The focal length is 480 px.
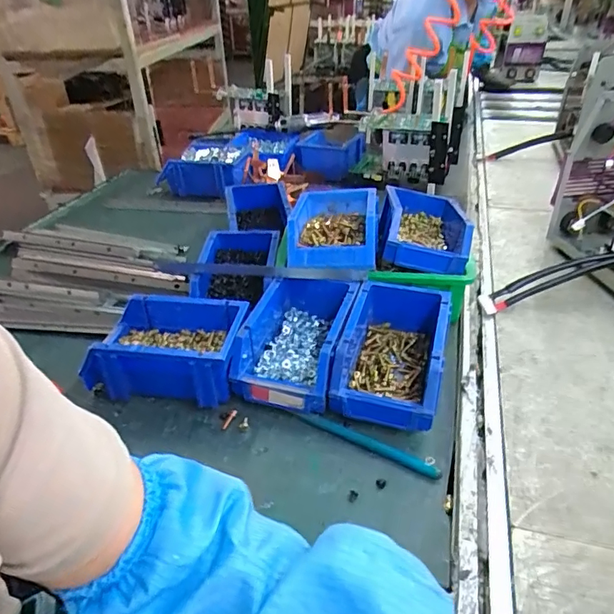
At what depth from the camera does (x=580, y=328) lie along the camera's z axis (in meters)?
0.621

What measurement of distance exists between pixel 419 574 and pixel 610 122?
686 millimetres

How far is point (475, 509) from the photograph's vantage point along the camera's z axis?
418 millimetres

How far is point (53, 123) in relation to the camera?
1.823 m

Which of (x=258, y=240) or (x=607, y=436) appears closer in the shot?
(x=607, y=436)

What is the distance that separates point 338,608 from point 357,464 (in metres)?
0.181

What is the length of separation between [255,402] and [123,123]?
1.672 metres

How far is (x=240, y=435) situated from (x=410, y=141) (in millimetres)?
712

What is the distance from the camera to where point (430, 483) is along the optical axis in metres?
0.415

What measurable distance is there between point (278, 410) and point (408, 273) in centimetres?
22.5

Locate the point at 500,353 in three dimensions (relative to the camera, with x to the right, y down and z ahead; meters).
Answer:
(0.237, 0.056, 0.586)

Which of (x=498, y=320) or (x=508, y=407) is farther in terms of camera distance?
(x=498, y=320)

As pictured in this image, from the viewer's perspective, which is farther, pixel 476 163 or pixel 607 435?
pixel 476 163

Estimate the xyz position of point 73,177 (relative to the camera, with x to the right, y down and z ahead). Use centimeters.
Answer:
(-92.2, -51.1, 188.7)

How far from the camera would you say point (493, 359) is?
22.89 inches

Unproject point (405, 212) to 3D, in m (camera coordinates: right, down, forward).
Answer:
(0.142, -0.136, 0.688)

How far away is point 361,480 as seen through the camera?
419 mm

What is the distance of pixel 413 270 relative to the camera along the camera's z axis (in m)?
0.578

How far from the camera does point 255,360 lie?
517 millimetres

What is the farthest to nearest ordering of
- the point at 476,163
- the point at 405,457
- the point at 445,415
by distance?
the point at 476,163, the point at 445,415, the point at 405,457

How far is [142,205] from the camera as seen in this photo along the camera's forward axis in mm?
929

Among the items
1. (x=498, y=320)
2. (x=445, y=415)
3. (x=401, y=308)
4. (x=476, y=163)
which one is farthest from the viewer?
(x=476, y=163)

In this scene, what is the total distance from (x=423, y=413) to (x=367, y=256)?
0.205 metres
